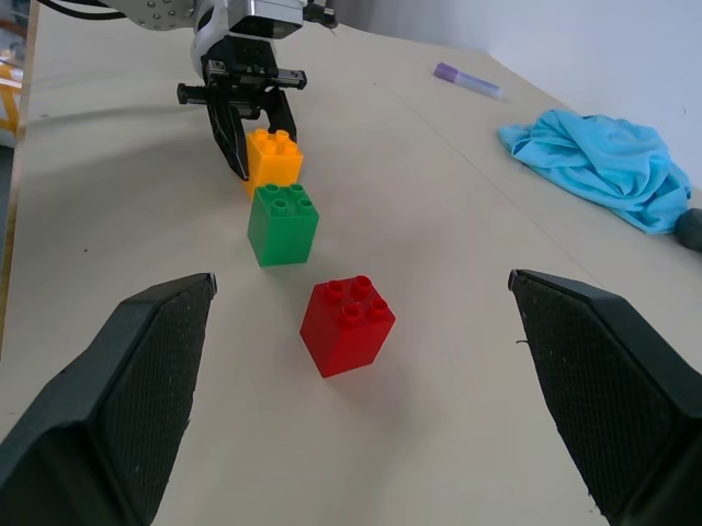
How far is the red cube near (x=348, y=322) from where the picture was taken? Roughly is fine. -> About 20 centimeters.
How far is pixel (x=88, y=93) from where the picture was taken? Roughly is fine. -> About 36 centimeters.
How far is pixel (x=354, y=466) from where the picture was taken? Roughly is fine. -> About 19 centimeters.
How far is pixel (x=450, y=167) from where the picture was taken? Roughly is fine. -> About 45 centimeters.
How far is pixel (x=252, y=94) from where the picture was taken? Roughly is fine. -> About 33 centimeters.
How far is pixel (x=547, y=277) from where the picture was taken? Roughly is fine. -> About 9 centimeters.
